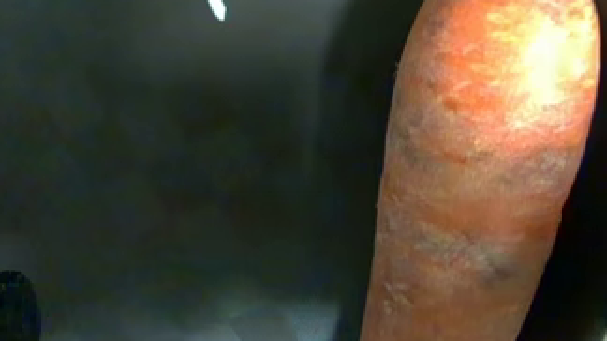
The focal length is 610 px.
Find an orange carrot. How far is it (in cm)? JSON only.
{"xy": [495, 94], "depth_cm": 8.6}
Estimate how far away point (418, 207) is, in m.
0.095
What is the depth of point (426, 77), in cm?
9.0
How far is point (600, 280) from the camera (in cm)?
10.6
